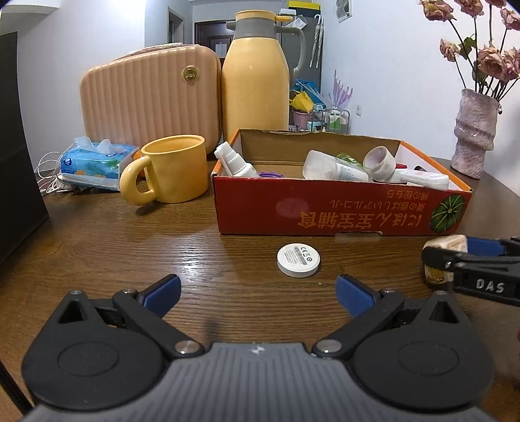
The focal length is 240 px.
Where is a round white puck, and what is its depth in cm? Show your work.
Position in the image: (298, 260)
Edges: (276, 260), (320, 260)
Span in the image = 320 - 276 = 44 px
Physical span ≈ 4.1 cm
Distance = focal length * physical span / span in the image = 240 * 4.1 / 44 = 22.4 cm
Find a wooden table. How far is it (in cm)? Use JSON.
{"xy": [130, 243], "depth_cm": 25.0}
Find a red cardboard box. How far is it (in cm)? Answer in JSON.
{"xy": [325, 211], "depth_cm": 24.2}
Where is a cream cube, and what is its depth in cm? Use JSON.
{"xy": [450, 242], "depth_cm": 17.1}
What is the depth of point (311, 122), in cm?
222.0
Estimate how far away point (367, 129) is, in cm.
155.5
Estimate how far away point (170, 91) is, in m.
0.385
